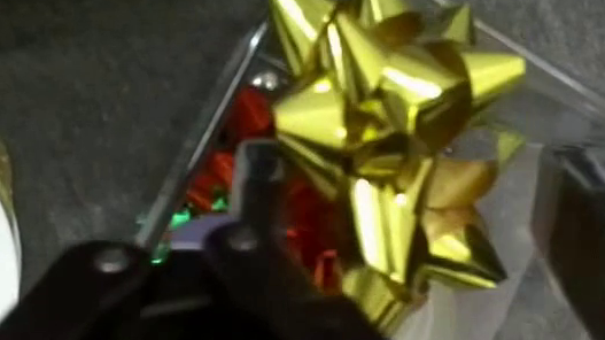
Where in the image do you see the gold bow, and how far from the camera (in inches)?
column 389, row 115, 6.5 inches
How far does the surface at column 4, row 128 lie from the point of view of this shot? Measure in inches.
About 8.7 inches
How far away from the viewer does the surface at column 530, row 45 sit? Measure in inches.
About 10.5 inches
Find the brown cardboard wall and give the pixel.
I can't answer that: there isn't a brown cardboard wall in the photo.
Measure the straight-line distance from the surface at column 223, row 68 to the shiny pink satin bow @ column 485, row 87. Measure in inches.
I can't answer that: there isn't a shiny pink satin bow in the photo.
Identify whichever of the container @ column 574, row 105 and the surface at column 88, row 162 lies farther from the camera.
The container @ column 574, row 105
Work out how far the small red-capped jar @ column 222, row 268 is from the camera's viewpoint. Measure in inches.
I don't see the small red-capped jar anywhere in the frame.
